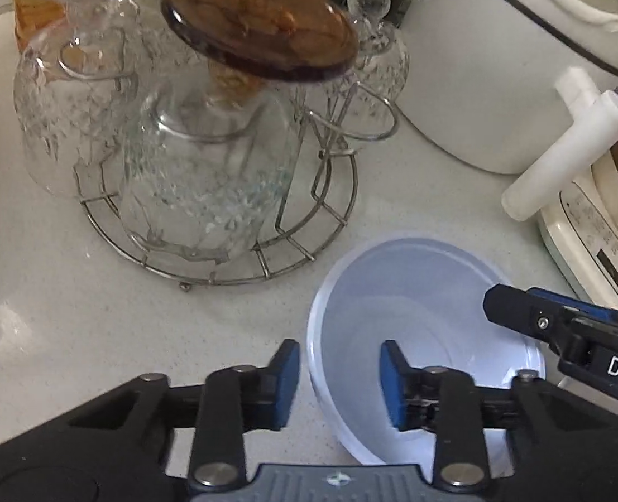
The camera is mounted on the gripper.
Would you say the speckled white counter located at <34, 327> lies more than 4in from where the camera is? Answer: yes
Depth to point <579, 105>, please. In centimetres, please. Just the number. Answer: 20.1
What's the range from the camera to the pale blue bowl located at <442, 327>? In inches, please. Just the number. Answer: 7.9
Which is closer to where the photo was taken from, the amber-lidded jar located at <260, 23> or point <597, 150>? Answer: amber-lidded jar located at <260, 23>
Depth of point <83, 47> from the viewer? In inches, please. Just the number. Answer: 5.0
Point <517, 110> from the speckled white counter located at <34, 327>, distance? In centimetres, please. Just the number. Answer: 31.0
